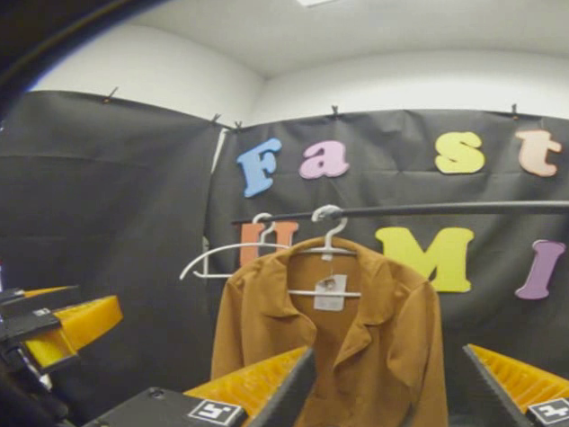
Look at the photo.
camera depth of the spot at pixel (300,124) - 125.2 centimetres.
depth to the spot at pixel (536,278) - 56.6 centimetres.
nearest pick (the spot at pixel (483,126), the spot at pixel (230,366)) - The spot at pixel (230,366).
